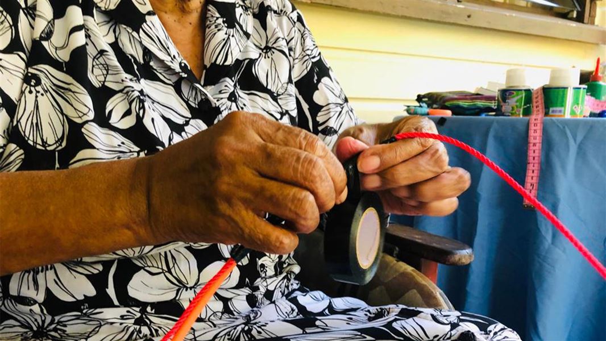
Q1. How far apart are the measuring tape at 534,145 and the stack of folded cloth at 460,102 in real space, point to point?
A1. 217 millimetres

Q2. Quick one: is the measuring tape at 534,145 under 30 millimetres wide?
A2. yes

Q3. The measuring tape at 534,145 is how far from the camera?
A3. 756 millimetres

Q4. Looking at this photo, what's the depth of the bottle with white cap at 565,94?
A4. 784 millimetres

